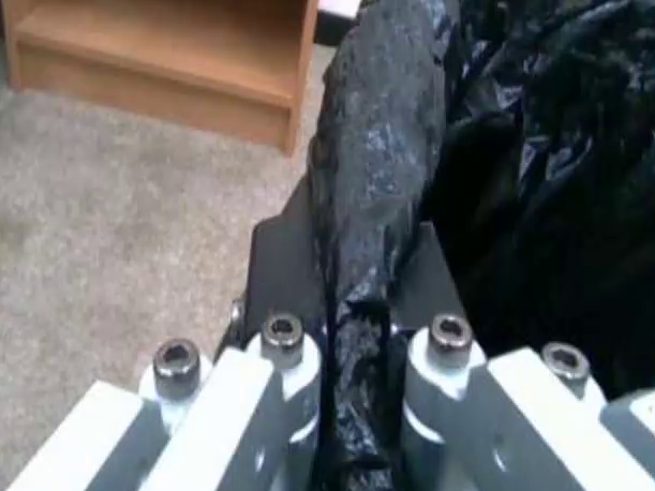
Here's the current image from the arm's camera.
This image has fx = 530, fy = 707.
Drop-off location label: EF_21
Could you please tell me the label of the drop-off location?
The drop-off location label is EF_21.
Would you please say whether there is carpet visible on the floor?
Yes, there is.
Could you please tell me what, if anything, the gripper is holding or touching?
The gripper is holding a gathered piece of shiny black plastic.
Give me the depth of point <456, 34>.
0.146 m
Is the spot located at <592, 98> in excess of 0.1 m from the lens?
yes
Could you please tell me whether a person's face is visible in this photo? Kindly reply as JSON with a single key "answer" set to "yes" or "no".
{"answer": "no"}
